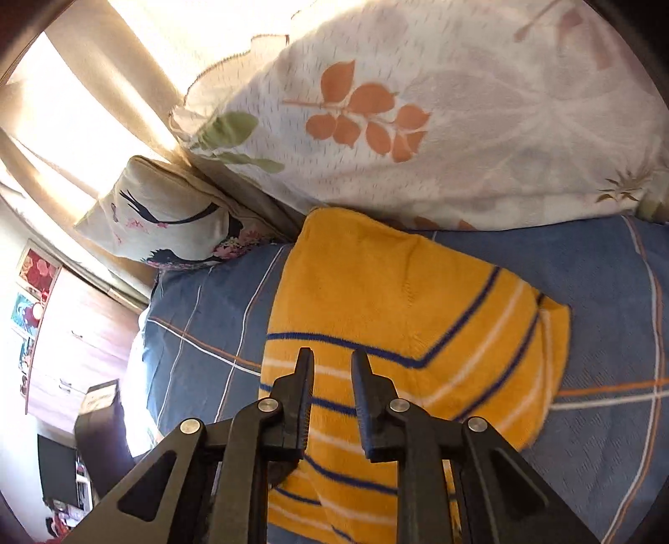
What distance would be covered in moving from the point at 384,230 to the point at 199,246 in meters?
0.276

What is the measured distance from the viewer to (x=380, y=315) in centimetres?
18.7

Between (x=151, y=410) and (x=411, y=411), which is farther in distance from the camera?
(x=151, y=410)

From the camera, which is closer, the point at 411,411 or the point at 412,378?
the point at 411,411

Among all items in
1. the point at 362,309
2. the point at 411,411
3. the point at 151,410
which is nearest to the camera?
the point at 411,411

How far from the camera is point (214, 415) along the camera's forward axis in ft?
0.879

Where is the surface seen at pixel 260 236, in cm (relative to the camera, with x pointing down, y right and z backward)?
(-7.8, -11.3, -39.2)

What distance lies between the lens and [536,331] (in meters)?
0.123

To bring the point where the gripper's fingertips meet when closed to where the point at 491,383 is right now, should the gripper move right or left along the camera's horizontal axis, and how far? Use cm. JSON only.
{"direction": "right", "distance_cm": 9.4}

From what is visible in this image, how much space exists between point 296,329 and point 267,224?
0.230m

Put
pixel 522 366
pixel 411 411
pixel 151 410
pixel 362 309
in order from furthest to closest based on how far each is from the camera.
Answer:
pixel 151 410
pixel 362 309
pixel 522 366
pixel 411 411

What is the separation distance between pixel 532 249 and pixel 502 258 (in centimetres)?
3.3

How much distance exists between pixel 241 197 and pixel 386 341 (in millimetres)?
297

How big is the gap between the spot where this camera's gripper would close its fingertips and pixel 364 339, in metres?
0.058

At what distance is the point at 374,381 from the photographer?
0.095 m

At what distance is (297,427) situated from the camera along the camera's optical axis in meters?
0.071

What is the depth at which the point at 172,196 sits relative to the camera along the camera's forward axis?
0.243 meters

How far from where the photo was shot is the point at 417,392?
0.145 meters

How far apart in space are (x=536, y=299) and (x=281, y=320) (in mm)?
207

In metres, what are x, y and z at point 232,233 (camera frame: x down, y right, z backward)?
(-0.077, -0.149, -0.360)

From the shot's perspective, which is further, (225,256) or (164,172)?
(225,256)

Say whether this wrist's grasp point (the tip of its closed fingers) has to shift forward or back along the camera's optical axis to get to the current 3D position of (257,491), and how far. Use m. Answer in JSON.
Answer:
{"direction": "back", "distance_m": 0.084}

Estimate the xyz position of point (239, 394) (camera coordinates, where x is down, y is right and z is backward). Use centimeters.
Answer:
(12.5, -10.6, -26.4)

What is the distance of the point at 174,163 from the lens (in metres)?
0.242

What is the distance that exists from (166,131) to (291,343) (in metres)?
0.279

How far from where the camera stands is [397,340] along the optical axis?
171 mm

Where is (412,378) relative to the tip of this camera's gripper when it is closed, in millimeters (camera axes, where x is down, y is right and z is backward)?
(23, 50, -22)
